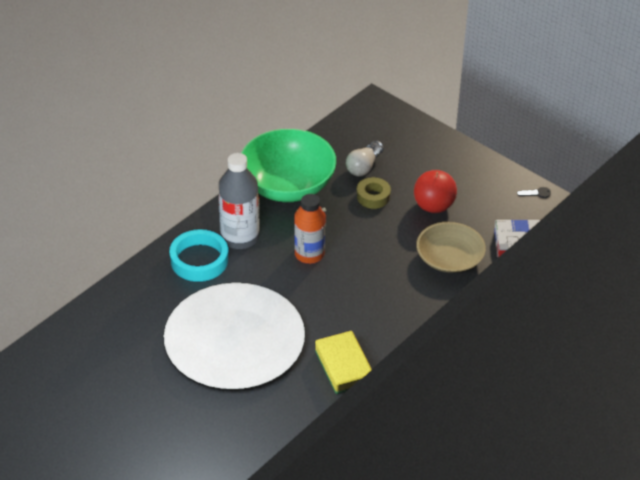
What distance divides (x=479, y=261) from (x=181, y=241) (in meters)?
0.49

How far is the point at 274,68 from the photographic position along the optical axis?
4.24 meters

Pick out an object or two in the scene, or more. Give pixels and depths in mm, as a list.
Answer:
- bowl (451,247): 2473 mm
- bottle (310,230): 2396 mm

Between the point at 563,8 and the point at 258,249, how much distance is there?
2.572ft

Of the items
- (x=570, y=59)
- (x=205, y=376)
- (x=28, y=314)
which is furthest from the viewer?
(x=28, y=314)

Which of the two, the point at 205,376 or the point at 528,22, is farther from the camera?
the point at 528,22

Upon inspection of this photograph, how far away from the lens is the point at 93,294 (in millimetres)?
2393

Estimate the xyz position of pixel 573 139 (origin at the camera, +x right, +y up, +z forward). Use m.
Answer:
(0.504, 0.200, 2.955)

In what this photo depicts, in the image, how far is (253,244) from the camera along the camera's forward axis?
2.48 m

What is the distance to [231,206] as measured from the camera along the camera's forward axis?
2404 mm

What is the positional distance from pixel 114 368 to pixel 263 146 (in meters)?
0.53

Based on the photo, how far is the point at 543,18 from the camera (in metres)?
2.83

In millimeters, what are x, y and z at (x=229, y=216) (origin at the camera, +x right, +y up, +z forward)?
(-148, 38, 2422)

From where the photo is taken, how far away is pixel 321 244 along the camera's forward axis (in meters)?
2.43

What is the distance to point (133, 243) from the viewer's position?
3.73 metres

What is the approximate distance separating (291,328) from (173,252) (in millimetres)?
249

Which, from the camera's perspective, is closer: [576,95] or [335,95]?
[576,95]

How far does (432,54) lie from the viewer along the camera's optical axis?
4292 mm
